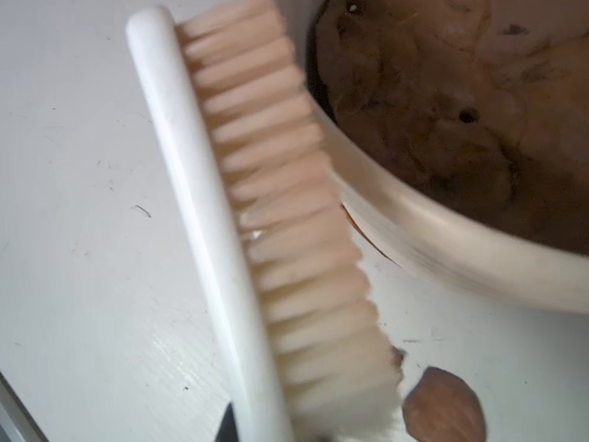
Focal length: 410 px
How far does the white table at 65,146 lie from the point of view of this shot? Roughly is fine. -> about 33 centimetres
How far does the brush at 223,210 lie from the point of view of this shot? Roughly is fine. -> about 8 centimetres
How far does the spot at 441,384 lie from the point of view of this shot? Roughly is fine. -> about 24 centimetres
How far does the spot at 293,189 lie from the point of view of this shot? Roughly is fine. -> about 8 centimetres
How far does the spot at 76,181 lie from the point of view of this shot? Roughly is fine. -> about 32 centimetres
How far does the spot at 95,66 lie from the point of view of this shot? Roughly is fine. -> about 34 centimetres
